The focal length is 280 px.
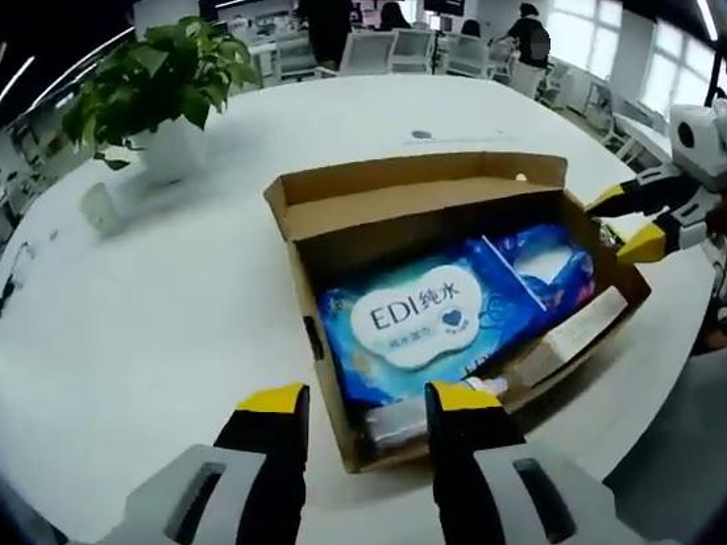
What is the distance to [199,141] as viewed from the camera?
414 mm

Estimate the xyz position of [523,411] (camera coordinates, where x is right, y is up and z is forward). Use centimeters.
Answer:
(13.8, -12.3, 19.1)

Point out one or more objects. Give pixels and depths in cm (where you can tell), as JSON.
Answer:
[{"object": "blue wipes pack", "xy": [445, 317], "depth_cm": 20.9}, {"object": "potted plant", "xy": [156, 80]}, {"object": "open shoe box", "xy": [333, 383]}, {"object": "white round desk", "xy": [136, 331], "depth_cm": 23.7}]

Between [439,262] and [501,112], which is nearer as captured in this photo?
[439,262]

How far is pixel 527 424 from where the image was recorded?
0.183 meters

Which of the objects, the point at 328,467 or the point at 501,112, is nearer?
the point at 328,467

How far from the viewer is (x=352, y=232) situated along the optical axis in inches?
7.94

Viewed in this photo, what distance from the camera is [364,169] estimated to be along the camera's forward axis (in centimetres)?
32.8

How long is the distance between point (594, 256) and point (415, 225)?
200mm

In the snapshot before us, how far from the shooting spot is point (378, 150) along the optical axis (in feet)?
1.457

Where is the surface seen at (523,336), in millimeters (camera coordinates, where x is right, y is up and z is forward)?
(130, -53, 197)

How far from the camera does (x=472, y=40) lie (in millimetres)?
2120

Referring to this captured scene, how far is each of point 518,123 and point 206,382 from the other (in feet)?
2.732

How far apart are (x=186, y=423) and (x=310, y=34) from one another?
2979 millimetres

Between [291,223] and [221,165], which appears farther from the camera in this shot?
[221,165]

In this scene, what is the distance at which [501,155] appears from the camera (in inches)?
13.13

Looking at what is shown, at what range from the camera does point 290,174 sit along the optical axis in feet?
1.009

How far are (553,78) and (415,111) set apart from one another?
14.721 feet
